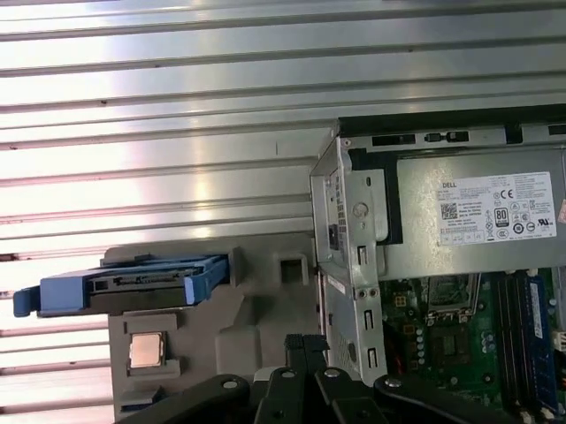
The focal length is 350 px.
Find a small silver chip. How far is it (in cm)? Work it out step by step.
Pixel: (146, 348)
Opposite edges: (147, 333), (147, 367)
Apparent span = 367 − 333 = 34 px
Real span ≈ 3.3 cm
Distance from the camera = focal length × real span / apparent span = 350 × 3.3 / 34 = 34.0 cm
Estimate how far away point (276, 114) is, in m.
0.385
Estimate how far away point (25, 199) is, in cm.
37.6
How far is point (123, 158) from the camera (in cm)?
38.0
